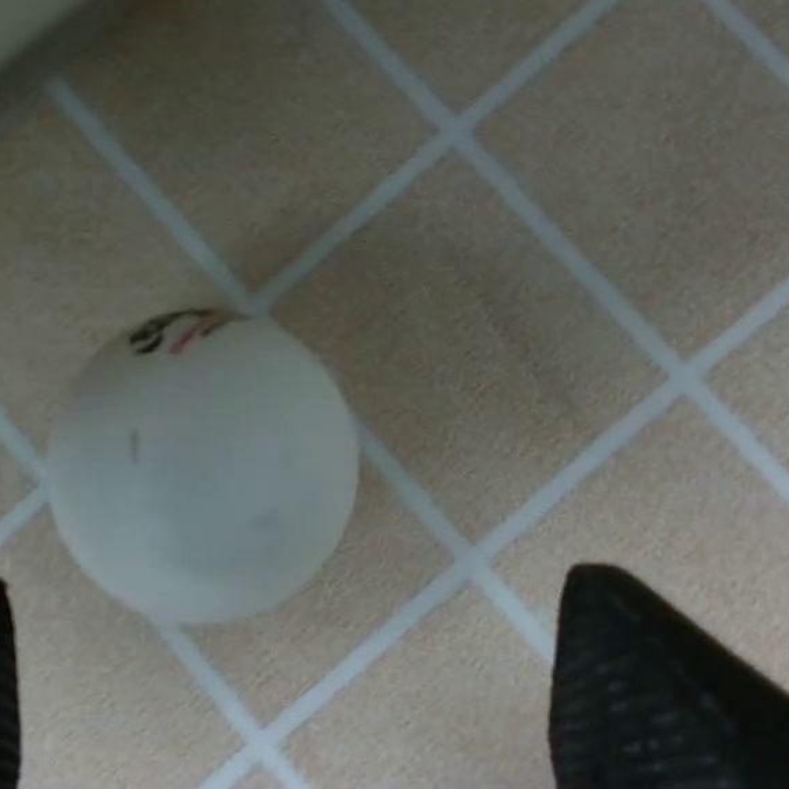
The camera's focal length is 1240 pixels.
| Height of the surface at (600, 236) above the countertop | 0.0 inches |
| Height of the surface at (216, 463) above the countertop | 1.5 inches |
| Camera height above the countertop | 7.2 inches |
